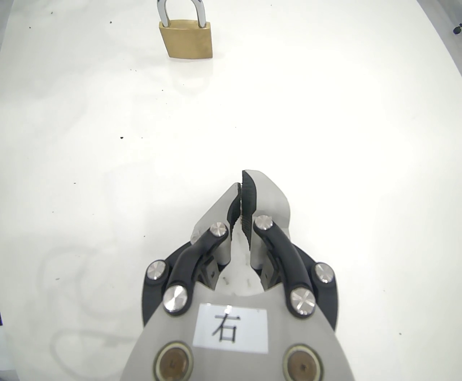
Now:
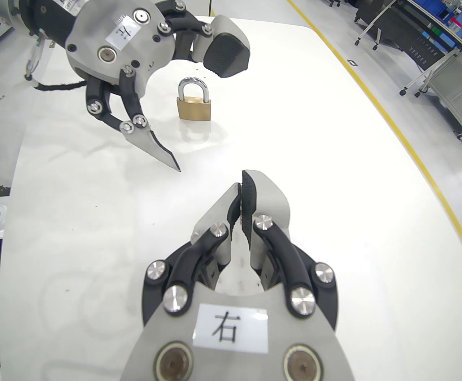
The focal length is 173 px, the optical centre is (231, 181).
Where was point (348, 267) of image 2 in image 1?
[385, 259]
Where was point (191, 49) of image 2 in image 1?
out of view
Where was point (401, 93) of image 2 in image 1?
[455, 31]
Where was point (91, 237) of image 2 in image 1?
[75, 221]
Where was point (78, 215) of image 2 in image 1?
[58, 196]
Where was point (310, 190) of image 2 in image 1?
[349, 158]
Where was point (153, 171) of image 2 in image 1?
[137, 135]
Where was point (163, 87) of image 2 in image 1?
[147, 13]
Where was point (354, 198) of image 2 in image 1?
[407, 169]
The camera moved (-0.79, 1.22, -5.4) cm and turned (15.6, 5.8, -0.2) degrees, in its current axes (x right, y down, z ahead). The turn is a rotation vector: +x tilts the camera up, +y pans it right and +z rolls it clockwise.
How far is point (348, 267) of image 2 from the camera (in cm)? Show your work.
In image 1: (385, 259)
Lens distortion: too large to triangulate
Depth by eye ≈ 19.2 cm
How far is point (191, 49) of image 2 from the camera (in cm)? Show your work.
In image 1: out of view, so can't triangulate
Depth by eye ≈ 16.0 cm
